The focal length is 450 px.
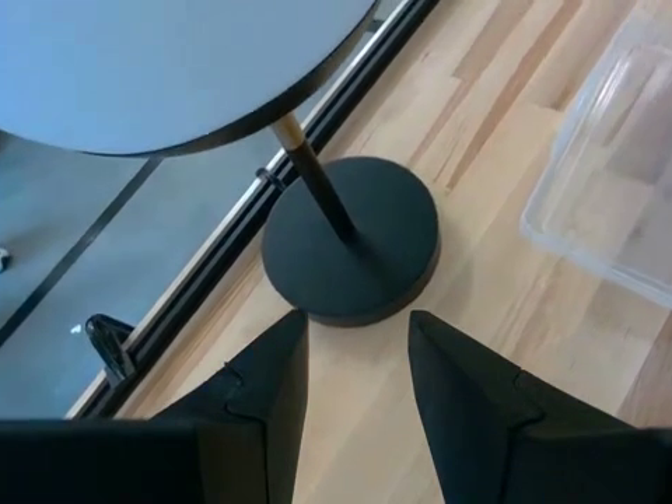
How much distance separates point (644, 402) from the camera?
290 millimetres

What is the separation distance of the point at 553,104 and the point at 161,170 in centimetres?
182.3

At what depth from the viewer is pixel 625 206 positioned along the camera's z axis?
1.148 feet

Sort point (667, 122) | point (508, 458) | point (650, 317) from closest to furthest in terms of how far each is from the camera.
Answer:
point (508, 458) → point (650, 317) → point (667, 122)

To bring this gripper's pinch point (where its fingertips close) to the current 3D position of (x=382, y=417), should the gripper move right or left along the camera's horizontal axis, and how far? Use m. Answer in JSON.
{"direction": "right", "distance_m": 0.027}

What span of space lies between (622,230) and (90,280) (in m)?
1.876

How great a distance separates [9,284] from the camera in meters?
1.906

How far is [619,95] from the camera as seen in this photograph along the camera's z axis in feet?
1.293

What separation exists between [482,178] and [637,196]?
11.6 centimetres

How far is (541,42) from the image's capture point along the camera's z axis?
1.463 ft

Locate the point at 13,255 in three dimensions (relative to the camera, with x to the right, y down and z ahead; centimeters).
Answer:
(-145.6, 1.5, 198.7)

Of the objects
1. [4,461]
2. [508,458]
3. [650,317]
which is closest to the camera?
[4,461]

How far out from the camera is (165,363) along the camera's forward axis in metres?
0.409

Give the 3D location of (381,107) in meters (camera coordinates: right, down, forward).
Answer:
(0.046, -0.149, 0.470)

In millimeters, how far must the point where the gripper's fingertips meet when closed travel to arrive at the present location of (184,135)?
84

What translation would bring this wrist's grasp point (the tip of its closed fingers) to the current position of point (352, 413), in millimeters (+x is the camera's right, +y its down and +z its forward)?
(5, 102, 231)

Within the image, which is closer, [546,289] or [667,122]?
[546,289]

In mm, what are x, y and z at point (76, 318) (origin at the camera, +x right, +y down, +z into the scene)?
(-1003, 256, 1711)

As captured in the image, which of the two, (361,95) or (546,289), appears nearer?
(546,289)

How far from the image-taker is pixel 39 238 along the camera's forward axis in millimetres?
1982

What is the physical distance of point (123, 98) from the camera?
133mm

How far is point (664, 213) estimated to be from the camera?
33.9cm

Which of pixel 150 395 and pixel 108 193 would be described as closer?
pixel 150 395

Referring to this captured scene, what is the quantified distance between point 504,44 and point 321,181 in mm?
283

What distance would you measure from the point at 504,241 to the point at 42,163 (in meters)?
2.512

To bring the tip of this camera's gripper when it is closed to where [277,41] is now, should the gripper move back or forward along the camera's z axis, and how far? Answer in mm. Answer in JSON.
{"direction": "forward", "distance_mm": 23}

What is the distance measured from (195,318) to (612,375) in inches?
13.28
